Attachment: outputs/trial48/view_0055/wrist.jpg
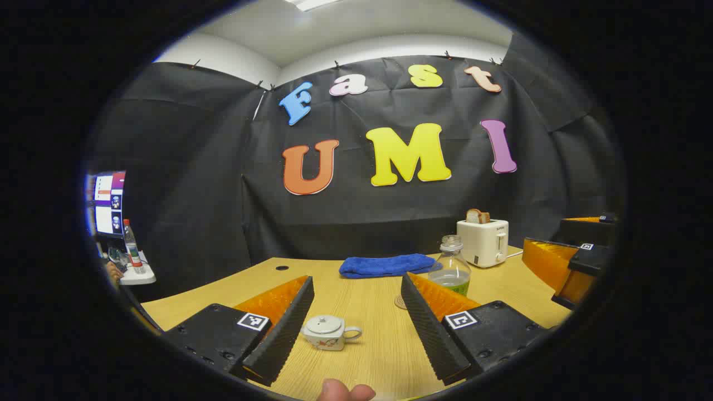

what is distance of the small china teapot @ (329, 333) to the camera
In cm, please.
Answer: about 16.7cm
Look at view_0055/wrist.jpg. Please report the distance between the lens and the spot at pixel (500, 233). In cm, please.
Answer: about 38.5cm
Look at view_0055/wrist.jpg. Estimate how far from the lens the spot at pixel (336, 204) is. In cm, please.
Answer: about 73.8cm
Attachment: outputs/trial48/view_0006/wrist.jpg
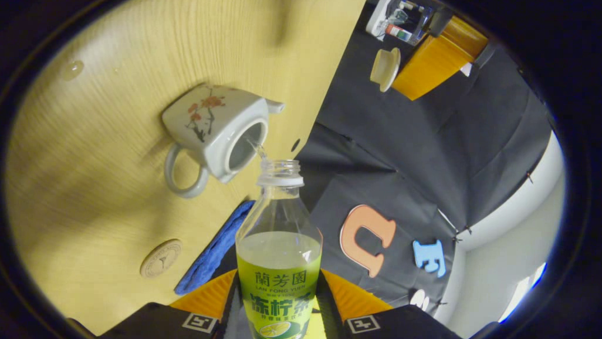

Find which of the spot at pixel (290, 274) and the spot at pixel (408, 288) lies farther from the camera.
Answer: the spot at pixel (408, 288)
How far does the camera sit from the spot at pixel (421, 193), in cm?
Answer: about 109.3cm
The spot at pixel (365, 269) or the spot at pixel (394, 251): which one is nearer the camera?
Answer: the spot at pixel (365, 269)
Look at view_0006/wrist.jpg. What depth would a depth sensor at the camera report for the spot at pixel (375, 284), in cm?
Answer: about 65.4cm
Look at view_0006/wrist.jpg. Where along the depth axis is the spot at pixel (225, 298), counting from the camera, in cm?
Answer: about 7.8cm
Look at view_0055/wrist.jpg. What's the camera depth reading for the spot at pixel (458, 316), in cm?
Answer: about 6.2cm
